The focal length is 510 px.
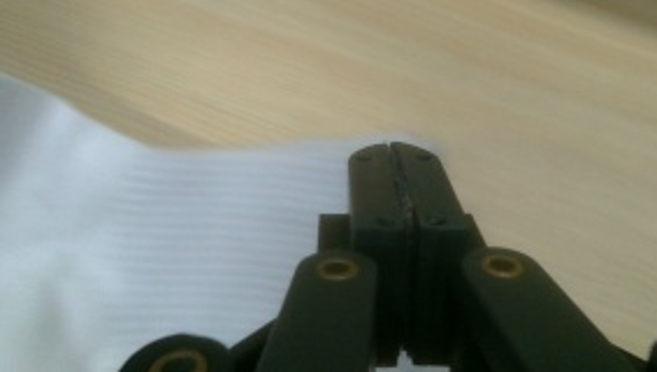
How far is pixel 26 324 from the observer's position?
169 mm

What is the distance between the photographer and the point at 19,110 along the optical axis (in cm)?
18.8

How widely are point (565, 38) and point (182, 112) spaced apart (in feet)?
0.438

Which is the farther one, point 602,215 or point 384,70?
point 384,70

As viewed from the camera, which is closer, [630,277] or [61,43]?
[630,277]

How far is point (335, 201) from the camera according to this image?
6.42 inches

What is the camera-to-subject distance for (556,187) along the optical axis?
0.153 meters

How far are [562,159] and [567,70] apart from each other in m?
0.030

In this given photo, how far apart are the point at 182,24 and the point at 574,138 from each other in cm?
14.3

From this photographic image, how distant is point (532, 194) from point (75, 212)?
0.151m

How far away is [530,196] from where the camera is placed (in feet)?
0.506

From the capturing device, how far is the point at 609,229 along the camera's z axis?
0.487 ft

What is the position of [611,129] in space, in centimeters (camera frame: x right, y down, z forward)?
(8.9, -1.8, 15.5)

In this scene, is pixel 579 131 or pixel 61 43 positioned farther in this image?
pixel 61 43

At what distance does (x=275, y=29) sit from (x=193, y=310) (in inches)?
3.93

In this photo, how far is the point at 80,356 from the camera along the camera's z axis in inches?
6.45

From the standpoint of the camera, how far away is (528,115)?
16.0cm

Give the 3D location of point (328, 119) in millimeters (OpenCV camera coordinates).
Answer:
(0, -22, 169)

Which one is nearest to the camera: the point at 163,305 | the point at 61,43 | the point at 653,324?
the point at 653,324

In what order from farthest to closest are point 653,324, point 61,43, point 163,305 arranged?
point 61,43 → point 163,305 → point 653,324

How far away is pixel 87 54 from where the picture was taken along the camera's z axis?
7.45 inches

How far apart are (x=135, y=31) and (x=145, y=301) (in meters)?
0.099

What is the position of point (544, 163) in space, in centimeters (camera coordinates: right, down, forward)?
(6.8, -0.7, 15.5)
